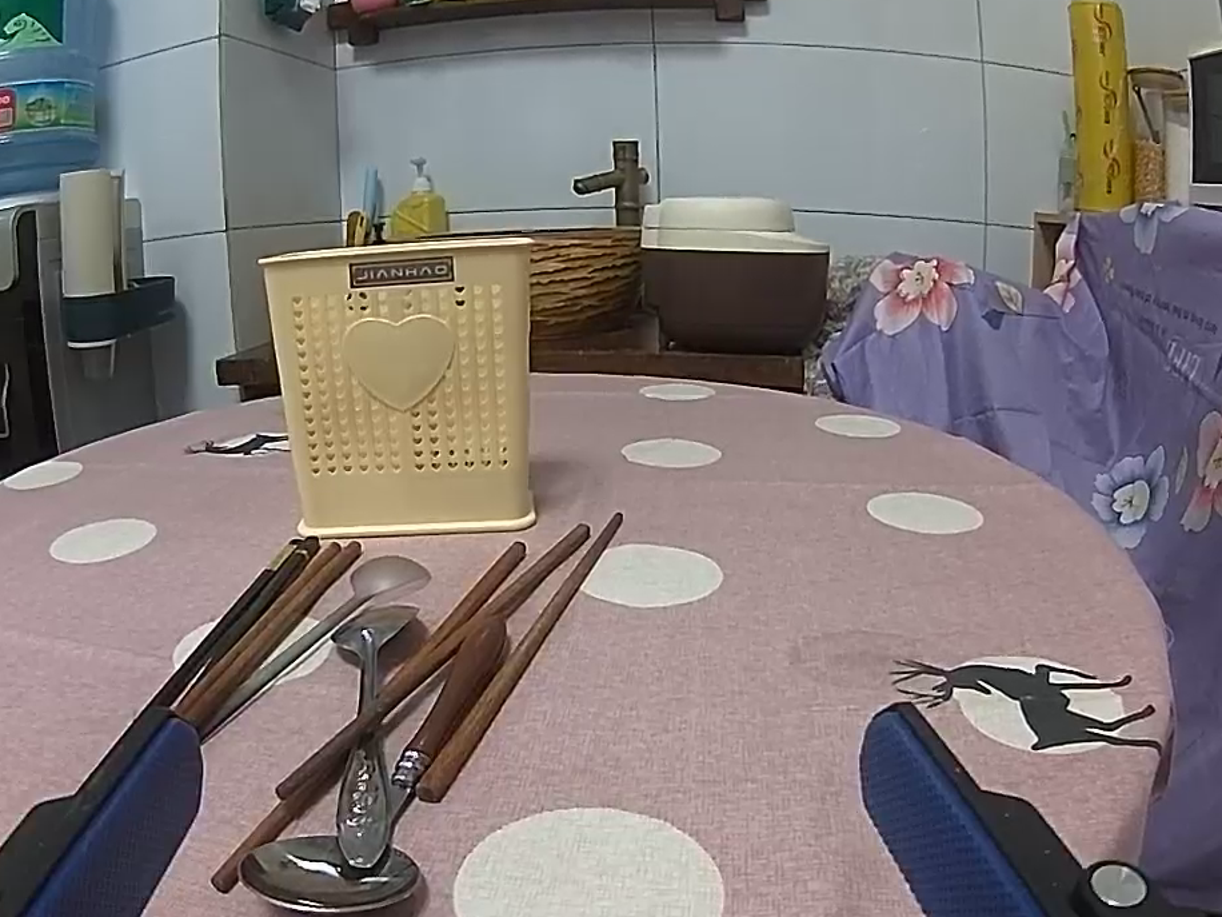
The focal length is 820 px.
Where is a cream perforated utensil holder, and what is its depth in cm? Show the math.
Location: (411, 406)
Edge pixels: (284, 392), (526, 381)
Apparent size = √((526 - 284)² + (392 - 381)²) = 242 px
True size ≈ 12.9 cm
Depth = focal length · true size / apparent size = 820 · 12.9 / 242 = 43.7 cm
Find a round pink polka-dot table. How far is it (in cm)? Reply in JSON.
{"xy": [794, 686], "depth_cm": 28.6}
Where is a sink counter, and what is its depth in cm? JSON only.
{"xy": [594, 286], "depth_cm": 106.1}
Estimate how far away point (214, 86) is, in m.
1.04
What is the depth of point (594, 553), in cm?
40.7
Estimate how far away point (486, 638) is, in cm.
31.3
